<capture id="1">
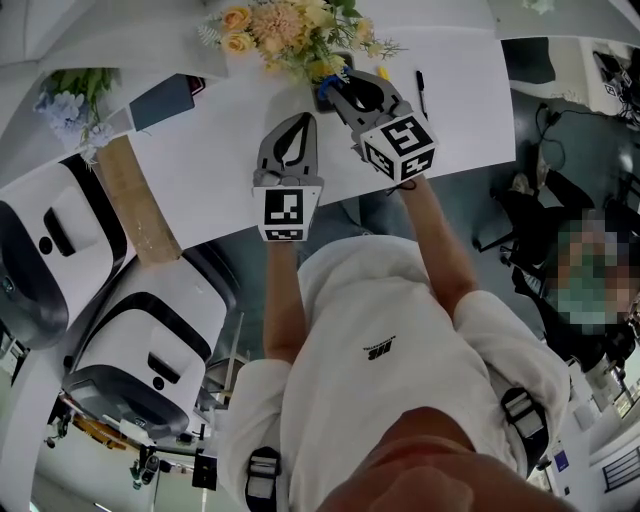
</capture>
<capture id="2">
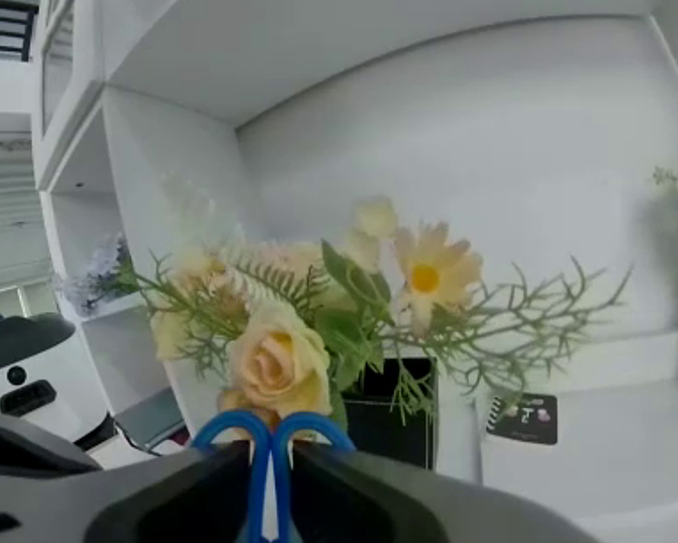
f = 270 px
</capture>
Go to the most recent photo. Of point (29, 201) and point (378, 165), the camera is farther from point (29, 201).
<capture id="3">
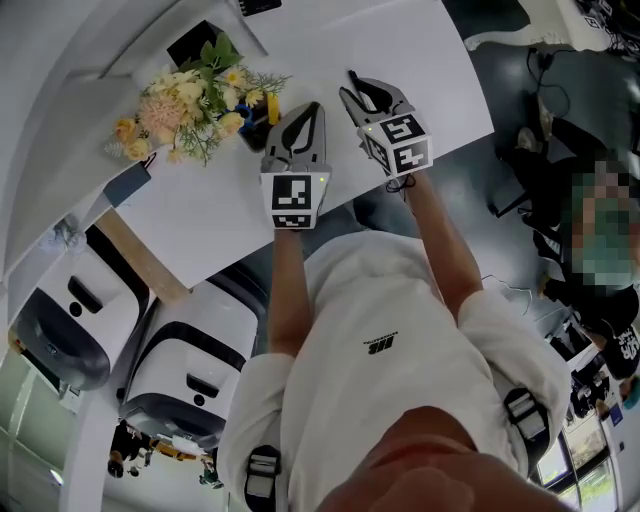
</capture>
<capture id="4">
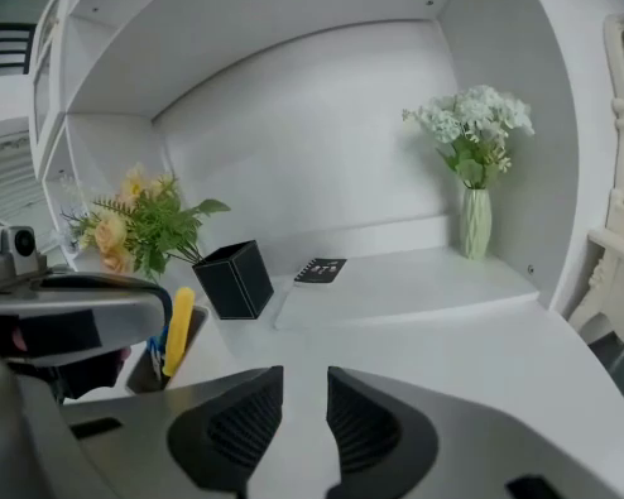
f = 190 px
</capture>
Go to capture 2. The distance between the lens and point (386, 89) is 359 millimetres.
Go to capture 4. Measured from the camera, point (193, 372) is 150 millimetres away.
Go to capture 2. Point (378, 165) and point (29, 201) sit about 4052 millimetres from each other.
